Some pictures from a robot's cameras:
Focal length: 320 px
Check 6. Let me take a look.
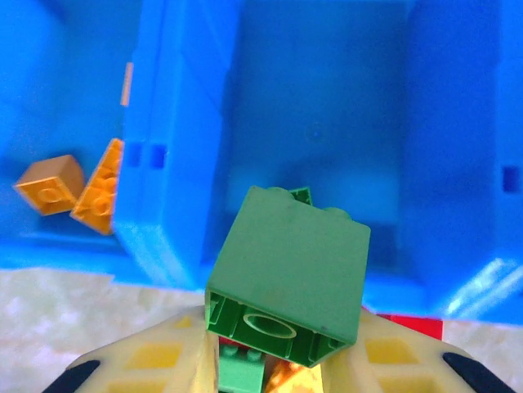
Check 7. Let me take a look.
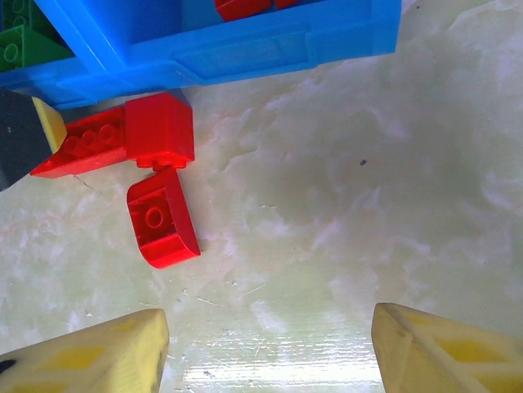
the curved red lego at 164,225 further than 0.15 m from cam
yes
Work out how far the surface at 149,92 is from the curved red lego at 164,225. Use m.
0.085
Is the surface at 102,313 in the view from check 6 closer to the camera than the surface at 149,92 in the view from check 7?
no
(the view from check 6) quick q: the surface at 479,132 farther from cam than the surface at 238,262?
yes
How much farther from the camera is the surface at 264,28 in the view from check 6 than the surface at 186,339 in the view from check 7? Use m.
0.036
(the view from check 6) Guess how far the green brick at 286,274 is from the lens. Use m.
0.070
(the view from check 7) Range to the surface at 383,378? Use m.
0.084
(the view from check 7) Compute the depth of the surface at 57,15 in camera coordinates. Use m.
0.150
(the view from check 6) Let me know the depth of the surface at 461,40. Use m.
0.159
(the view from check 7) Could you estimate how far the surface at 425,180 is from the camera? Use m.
0.176
